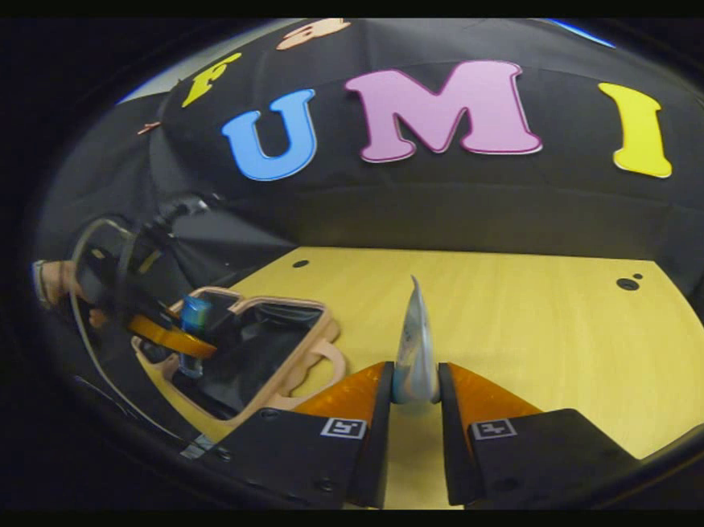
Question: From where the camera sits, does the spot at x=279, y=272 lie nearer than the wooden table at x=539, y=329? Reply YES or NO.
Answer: NO

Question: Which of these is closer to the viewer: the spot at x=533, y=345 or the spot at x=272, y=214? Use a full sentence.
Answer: Of the two, the spot at x=533, y=345 and the spot at x=272, y=214, the one nearest the camera is the spot at x=533, y=345.

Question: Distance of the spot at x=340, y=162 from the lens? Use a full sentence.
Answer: Seen from the camera, the spot at x=340, y=162 lies at a depth of 21.4 inches.

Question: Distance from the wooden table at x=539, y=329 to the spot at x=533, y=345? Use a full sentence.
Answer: A straight line from the spot at x=533, y=345 to the wooden table at x=539, y=329 would be 1.6 inches long.

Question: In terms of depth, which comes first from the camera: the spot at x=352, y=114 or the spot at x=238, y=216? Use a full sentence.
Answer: Between the spot at x=352, y=114 and the spot at x=238, y=216, the one closer to the camera is the spot at x=352, y=114.

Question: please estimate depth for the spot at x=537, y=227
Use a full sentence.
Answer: The camera sees the spot at x=537, y=227 at a depth of 16.5 inches.

